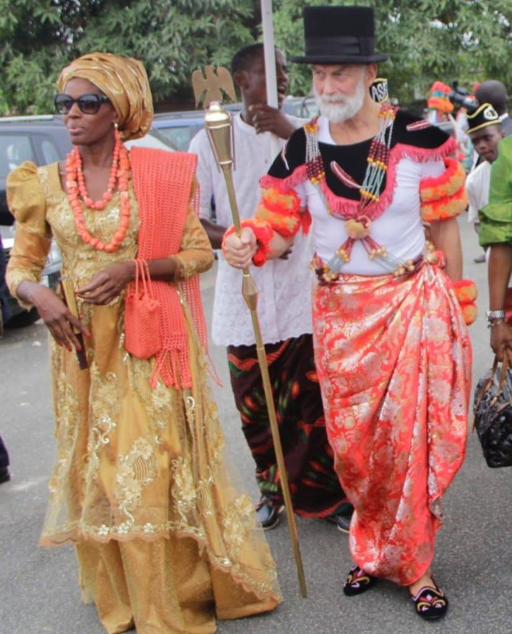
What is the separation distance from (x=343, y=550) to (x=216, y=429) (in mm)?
954

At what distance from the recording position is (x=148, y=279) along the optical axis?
3316 millimetres

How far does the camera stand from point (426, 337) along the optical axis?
3.44 m

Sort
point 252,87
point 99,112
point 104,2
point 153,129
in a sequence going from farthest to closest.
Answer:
point 104,2 → point 153,129 → point 252,87 → point 99,112

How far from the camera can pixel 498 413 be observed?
3.51 meters

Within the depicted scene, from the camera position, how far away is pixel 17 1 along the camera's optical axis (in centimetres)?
1522

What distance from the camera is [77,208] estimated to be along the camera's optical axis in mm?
3287

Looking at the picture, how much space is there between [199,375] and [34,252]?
2.34ft

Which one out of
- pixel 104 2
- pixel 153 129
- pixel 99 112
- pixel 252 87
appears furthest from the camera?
pixel 104 2

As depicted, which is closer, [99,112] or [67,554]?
[99,112]

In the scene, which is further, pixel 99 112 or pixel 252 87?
pixel 252 87

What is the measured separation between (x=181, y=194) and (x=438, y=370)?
42.3 inches

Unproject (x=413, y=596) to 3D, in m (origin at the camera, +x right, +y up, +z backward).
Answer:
(0.57, -1.01, -3.58)

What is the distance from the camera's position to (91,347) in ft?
11.2

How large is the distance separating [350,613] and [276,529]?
2.72 ft

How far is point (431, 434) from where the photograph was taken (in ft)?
11.4

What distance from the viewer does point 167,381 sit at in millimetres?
3367

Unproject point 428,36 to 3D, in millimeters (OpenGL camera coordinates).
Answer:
(3053, 4980, -17562)

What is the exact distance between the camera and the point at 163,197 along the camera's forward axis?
3342 millimetres

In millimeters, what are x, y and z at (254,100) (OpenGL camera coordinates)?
(-5, 901, -4125)

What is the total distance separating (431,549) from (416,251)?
106 cm

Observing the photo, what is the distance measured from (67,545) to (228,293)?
134 cm

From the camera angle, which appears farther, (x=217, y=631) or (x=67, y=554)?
(x=67, y=554)
